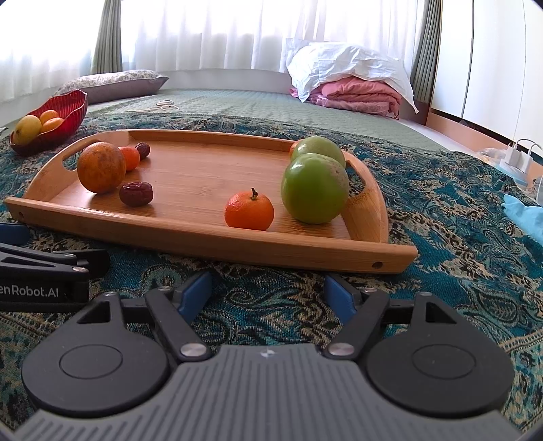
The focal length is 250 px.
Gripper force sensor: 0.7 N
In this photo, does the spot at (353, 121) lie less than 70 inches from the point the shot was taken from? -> Yep.
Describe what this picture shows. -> A wooden tray holding several pieces of fruit sits on a dark patterned cloth in front of a black gripper, with a curtained window in the background.
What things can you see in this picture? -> Wooden tray, assorted fruit, red basket, patterned cloth, pillow, folded bedding, curtains, black gripper
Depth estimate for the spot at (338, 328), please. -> 5.3 inches.
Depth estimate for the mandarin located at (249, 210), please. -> 7.0 inches.
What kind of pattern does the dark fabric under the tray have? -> A swirling, leafy pattern
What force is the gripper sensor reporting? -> The gripper force sensor reads 0.7 N.
